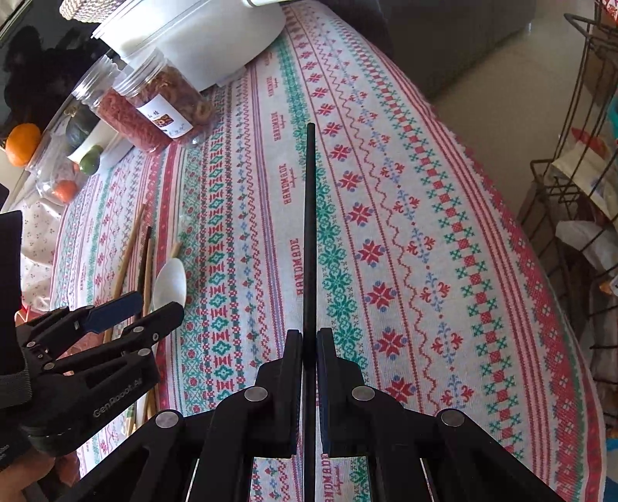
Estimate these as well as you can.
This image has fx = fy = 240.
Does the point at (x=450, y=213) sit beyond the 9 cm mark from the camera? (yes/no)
yes
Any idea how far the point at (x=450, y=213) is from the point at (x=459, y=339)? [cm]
7.6 cm
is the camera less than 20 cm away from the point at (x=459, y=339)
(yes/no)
yes
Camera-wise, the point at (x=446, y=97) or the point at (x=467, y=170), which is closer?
the point at (x=467, y=170)
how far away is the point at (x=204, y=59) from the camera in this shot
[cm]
25.2 cm
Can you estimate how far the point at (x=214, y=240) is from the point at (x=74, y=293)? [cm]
26.5 cm
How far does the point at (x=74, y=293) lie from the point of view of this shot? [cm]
29.3 cm
